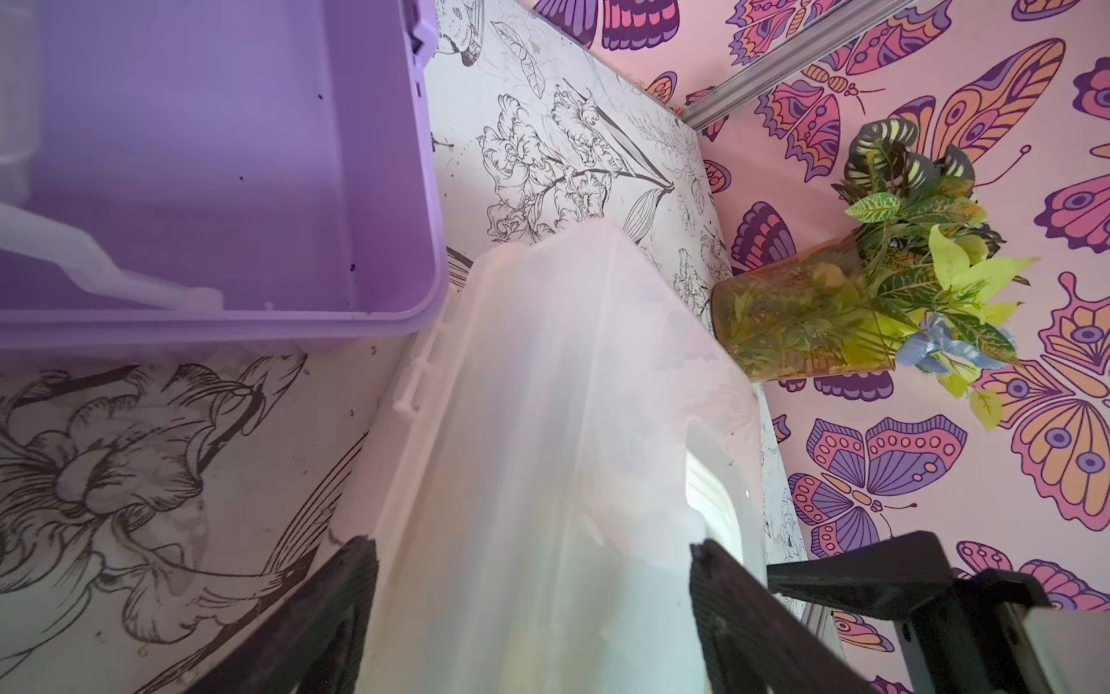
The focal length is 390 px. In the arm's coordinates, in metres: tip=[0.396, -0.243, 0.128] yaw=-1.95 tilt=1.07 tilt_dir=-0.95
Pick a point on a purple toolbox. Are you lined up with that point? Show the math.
Purple toolbox: pixel (209, 179)
Going straight down, the gripper lands at: (355, 532)
Offset right in the image ≈ -0.082 m
Offset up in the image ≈ 0.130 m
Image right, in the arm's axes = (cos(yaw), sin(yaw)) = (cos(-1.95), sin(-1.95)) = (-0.370, -0.929)
Image up, in the arm's axes = (-sin(yaw), cos(yaw)) = (0.929, -0.370)
Move = offset right × image right + offset up × image up = -0.082 × (-0.370, -0.929) + 0.130 × (0.929, -0.370) = (0.151, 0.028) m
New position = tip + move = (0.396, -0.243) + (0.151, 0.028) = (0.547, -0.215) m
Length of the move = √(0.151² + 0.028²) = 0.154 m
Lined up (within 0.02 m)? 0.154 ≥ 0.02, so no
